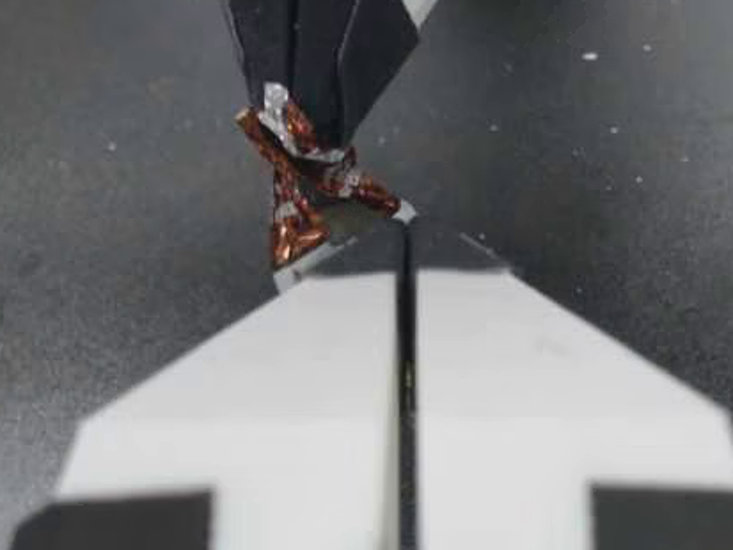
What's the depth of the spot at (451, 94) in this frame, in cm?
42.4 cm

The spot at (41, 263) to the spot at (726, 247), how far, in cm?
23.6 cm

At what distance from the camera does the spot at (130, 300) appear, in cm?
38.8 cm

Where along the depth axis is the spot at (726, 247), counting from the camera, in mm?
368 mm

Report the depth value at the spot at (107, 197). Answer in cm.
41.7 cm

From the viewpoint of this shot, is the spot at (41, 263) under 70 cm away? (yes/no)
yes

